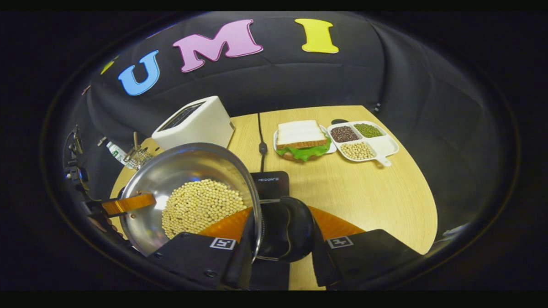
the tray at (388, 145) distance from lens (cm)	23.5
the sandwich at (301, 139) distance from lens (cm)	25.6
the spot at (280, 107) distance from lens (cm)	55.2
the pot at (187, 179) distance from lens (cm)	20.8
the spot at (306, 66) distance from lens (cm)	39.8
